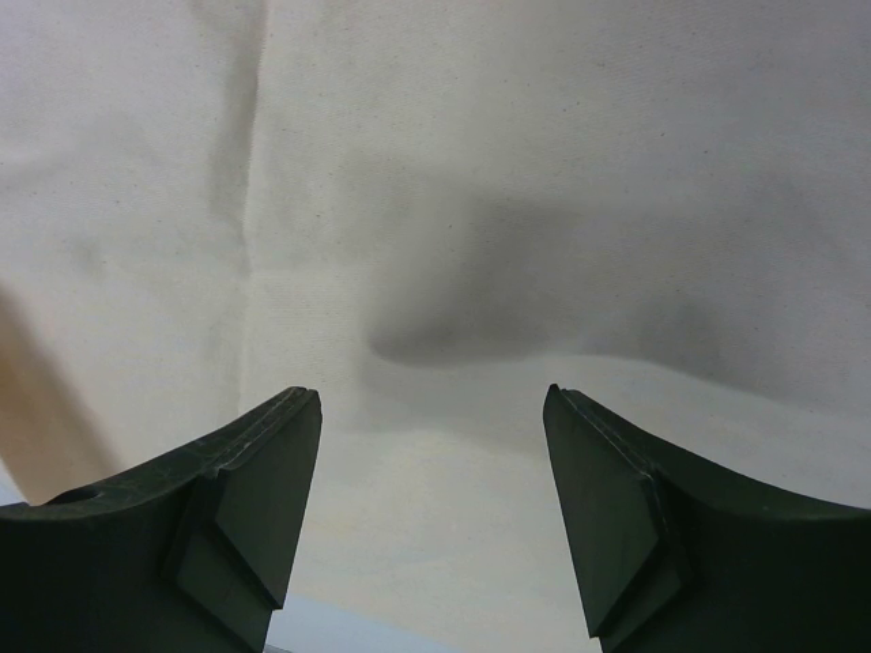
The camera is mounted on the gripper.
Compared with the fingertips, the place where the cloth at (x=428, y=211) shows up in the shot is higher.
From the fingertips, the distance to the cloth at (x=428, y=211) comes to 0.052 metres.
